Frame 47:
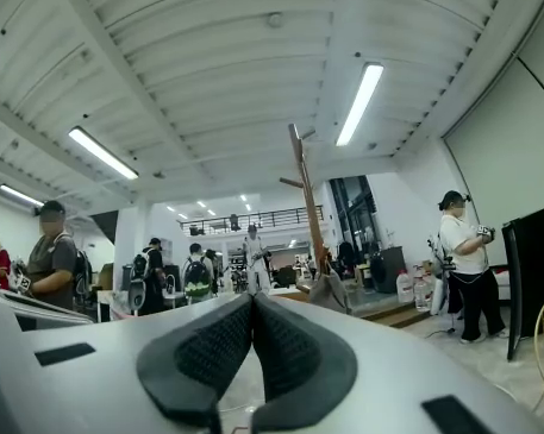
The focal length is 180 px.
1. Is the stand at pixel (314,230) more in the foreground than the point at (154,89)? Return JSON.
{"value": true}
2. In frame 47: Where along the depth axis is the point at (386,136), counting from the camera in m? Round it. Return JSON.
{"value_m": 3.0}
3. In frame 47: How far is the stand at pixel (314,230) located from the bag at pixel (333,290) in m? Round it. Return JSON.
{"value_m": 0.2}
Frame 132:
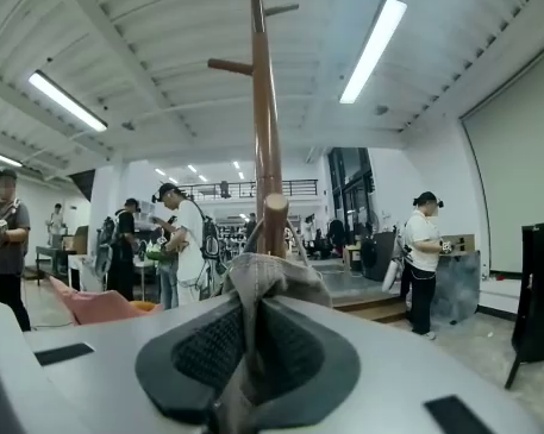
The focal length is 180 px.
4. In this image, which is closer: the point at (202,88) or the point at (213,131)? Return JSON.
{"value": "point at (202,88)"}
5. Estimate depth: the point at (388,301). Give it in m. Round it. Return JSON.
{"value_m": 2.6}
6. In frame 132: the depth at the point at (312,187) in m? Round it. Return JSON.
{"value_m": 6.9}
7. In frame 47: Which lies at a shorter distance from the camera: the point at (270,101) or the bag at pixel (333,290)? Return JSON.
{"value": "bag at pixel (333,290)"}
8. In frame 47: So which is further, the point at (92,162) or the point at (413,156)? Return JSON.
{"value": "point at (413,156)"}
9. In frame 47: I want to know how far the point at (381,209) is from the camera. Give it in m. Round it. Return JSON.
{"value_m": 4.7}
